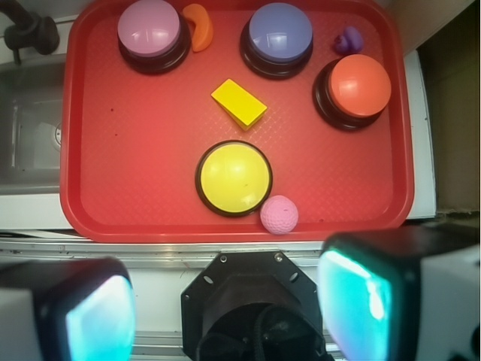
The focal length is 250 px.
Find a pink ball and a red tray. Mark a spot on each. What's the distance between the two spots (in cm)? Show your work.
Pink ball: pixel (279, 213), depth ~ 25.9 cm
Red tray: pixel (134, 150), depth ~ 29.1 cm
Difference across the image ~ 17.9 cm
Depth difference = 29.1 - 25.9 = 3.2 cm
Distance = sqrt(difference across the image**2 + depth difference**2) = sqrt(17.9**2 + 3.2**2) = 18.2 cm
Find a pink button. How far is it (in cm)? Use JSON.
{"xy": [148, 28], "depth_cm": 26.3}
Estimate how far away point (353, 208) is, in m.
0.289
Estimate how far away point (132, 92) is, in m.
0.294
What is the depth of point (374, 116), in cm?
26.7
